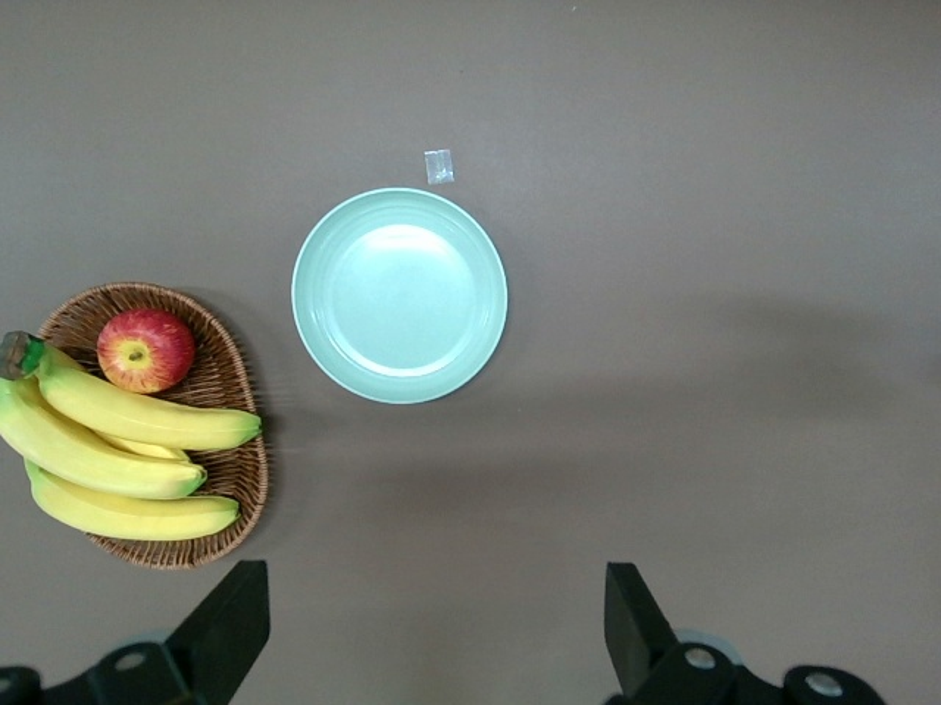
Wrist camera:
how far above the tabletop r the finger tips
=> 39.4 centimeters.
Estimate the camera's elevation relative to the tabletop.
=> 54.8 centimeters.
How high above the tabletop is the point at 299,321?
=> 2.2 centimeters.
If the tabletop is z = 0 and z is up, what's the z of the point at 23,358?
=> 13.1 centimeters.
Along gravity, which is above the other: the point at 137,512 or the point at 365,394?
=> The point at 137,512.
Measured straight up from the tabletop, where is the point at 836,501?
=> 0.0 centimeters.
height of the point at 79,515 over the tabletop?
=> 6.5 centimeters.
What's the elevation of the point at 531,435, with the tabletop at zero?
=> 0.0 centimeters.
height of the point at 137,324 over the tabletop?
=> 6.8 centimeters.
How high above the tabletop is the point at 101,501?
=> 6.2 centimeters.
